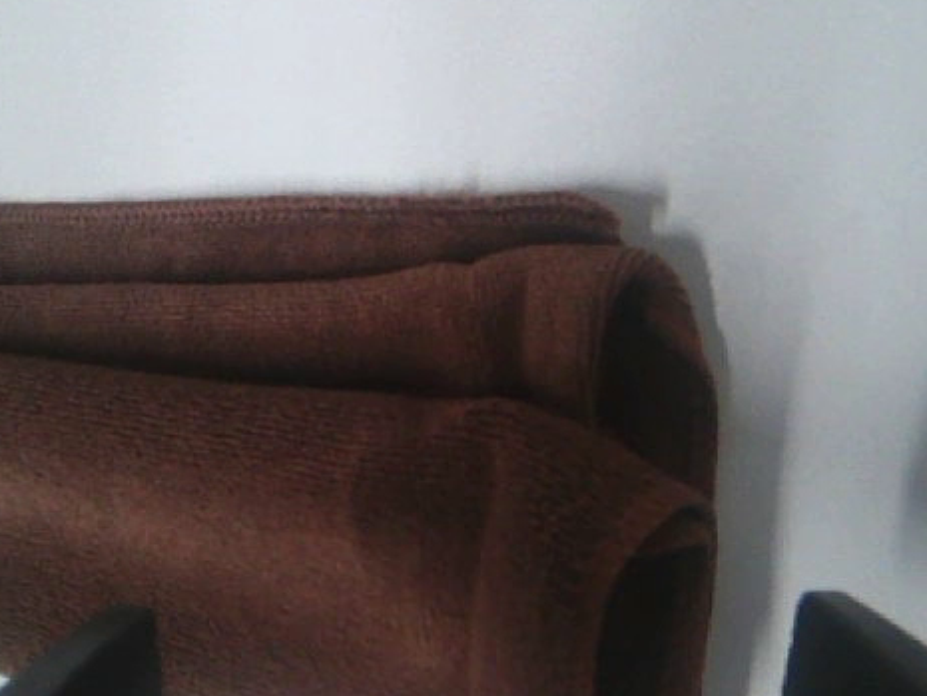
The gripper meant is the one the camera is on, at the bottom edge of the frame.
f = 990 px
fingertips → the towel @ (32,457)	3.6 inches
